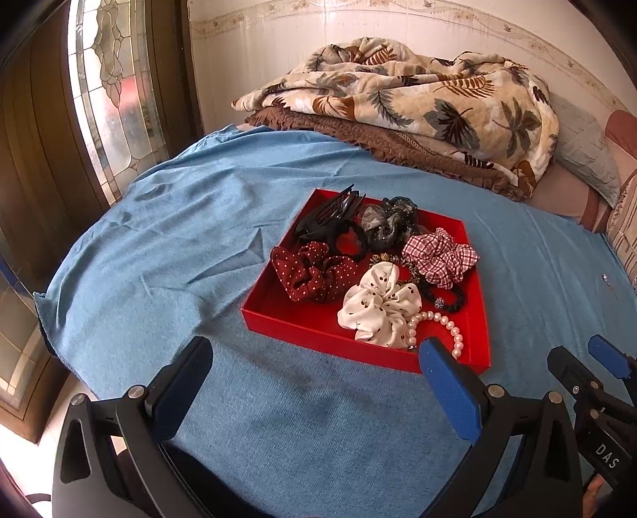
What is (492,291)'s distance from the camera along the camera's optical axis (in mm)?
273

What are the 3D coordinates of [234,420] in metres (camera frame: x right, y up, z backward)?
(-0.069, -0.129, -0.170)

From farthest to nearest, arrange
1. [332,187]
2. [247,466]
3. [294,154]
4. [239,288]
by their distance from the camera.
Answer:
[294,154], [332,187], [239,288], [247,466]

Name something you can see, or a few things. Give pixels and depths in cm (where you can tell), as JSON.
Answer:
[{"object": "red tray", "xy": [270, 319], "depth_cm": 20.3}, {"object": "pearl bracelet", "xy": [438, 325]}, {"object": "stained-glass window", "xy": [111, 79]}, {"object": "red checked scrunchie", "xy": [440, 255], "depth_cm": 26.6}, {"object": "dark red dotted scrunchie", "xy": [311, 274], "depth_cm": 23.4}, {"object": "folded leaf-print blanket", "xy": [417, 96], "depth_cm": 44.2}]

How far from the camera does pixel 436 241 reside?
0.259m

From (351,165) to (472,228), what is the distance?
296mm

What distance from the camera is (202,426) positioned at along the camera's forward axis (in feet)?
0.538

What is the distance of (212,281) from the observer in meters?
0.271

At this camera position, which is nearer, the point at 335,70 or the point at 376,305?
the point at 376,305

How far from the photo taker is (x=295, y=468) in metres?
0.145

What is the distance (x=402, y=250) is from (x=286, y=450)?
25.6cm

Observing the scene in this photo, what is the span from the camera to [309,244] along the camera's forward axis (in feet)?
0.957

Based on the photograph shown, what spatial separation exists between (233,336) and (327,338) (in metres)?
0.094

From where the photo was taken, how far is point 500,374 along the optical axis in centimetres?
18.9

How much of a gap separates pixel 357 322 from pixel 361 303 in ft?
0.059

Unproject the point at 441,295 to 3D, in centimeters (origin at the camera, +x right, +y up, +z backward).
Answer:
(14.8, -3.2, -26.3)

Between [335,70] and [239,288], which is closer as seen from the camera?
[239,288]

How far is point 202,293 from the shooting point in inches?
10.09
